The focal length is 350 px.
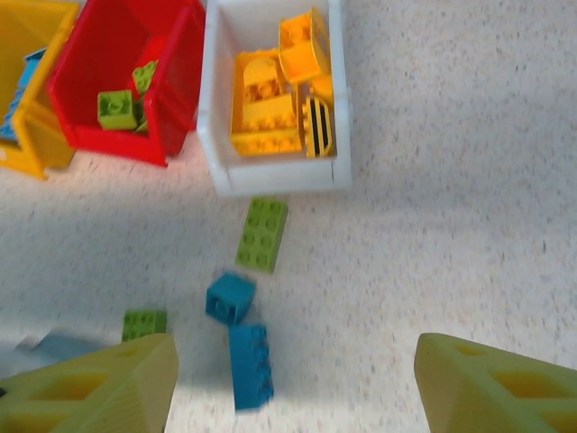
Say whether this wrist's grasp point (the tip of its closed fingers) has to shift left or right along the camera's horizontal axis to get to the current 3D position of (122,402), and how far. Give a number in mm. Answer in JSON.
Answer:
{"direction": "left", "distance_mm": 33}

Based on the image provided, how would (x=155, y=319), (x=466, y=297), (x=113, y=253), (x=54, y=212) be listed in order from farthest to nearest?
(x=54, y=212) > (x=113, y=253) > (x=155, y=319) > (x=466, y=297)

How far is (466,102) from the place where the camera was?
32.8 cm

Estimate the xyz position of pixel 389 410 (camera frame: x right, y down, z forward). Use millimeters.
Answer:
(77, 148, 272)

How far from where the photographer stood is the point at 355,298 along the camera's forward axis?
0.984 feet

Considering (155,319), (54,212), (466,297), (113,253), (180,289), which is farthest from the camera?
(54,212)

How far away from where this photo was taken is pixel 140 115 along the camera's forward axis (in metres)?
0.366

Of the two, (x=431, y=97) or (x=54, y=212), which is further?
(x=54, y=212)

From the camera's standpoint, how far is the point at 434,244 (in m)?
0.299

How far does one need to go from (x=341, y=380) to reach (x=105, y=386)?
9.95 inches

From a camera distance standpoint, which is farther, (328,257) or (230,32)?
(230,32)

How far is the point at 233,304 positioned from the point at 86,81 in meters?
0.279

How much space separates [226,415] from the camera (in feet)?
0.964

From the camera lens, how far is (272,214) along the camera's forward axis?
315 millimetres

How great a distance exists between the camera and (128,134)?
1.112 ft

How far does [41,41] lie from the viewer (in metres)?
0.421

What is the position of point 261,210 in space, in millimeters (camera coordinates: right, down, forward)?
(-25, -9, 318)

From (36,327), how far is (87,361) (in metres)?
0.358

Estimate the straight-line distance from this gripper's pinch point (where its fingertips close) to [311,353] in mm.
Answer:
216

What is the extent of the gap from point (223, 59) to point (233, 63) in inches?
1.09

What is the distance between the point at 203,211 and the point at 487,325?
0.268 metres

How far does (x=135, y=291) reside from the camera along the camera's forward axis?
34.1 cm

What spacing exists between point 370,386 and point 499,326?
4.38 inches

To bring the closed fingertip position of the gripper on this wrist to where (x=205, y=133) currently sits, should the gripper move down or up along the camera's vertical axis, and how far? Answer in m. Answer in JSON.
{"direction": "up", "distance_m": 0.104}

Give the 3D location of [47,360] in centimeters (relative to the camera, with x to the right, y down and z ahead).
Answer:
(-9.2, 5.3, 13.3)

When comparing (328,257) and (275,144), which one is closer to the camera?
(328,257)

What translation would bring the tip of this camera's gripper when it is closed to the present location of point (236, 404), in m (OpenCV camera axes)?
(-0.042, 0.105, 0.172)
